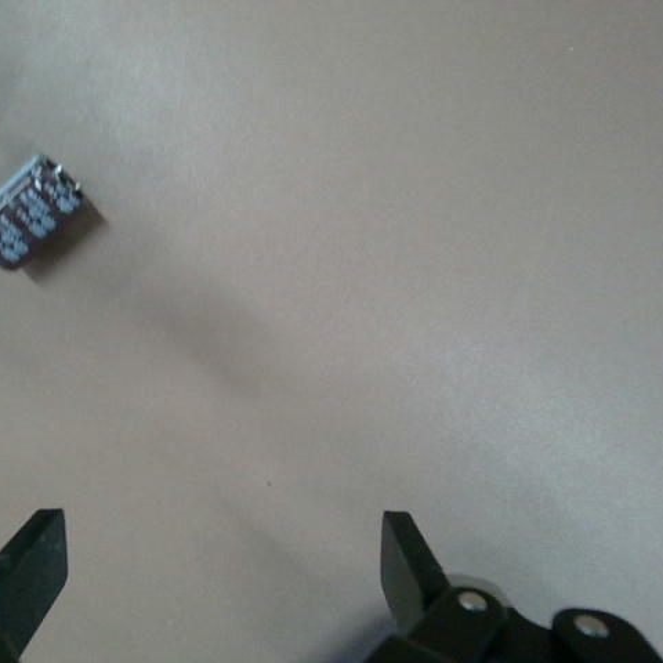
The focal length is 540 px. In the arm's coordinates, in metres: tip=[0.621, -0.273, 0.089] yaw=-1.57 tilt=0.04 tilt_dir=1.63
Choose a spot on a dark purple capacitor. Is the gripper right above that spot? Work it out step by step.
Dark purple capacitor: pixel (25, 213)
Going straight down, the gripper lands at: (243, 448)
Gap right in the image ~ -0.087 m
Gap up in the image ~ 0.110 m
Image right, in the arm's axes = (cos(yaw), sin(yaw)) = (cos(-1.57), sin(-1.57)) = (0.001, -1.000)
Image up, in the arm's axes = (-sin(yaw), cos(yaw)) = (1.000, 0.001)
Move = gap right * image right + gap up * image up = -0.087 * (0.001, -1.000) + 0.110 * (1.000, 0.001) = (0.110, 0.087) m
New position = tip + move = (0.621, -0.273) + (0.110, 0.087) = (0.731, -0.186) m
Length of the move = sqrt(0.110**2 + 0.087**2) = 0.140 m
Lined up (within 0.02 m)? 0.140 >= 0.02, so no
